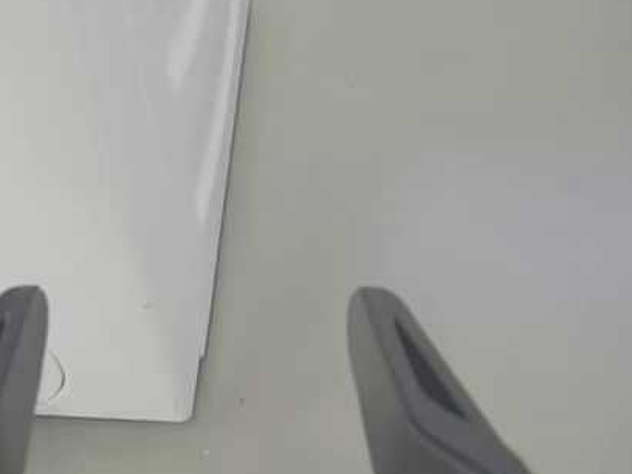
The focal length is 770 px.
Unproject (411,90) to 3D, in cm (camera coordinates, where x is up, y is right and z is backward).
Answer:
(9.8, 6.2, -52.4)

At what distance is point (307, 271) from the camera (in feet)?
1.401

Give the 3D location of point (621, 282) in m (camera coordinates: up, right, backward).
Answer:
(-0.022, 0.152, -0.421)

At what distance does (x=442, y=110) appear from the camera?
20.00 inches

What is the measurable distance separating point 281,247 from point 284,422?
109 mm

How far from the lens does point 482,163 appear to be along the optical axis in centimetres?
47.7

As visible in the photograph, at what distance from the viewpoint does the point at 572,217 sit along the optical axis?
44.9 centimetres

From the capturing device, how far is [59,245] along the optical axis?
0.236 m

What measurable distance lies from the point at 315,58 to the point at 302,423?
283mm

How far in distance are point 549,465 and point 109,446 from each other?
0.194m

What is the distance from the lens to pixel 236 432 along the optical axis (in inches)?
14.30

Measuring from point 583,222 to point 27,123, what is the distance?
0.336m

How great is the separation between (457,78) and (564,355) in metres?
0.215

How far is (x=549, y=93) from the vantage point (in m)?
0.517

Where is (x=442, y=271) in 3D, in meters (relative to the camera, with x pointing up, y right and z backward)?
(-0.018, 0.064, -0.423)

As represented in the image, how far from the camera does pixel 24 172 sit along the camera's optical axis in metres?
0.209

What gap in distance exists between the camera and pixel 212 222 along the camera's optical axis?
40.1 cm
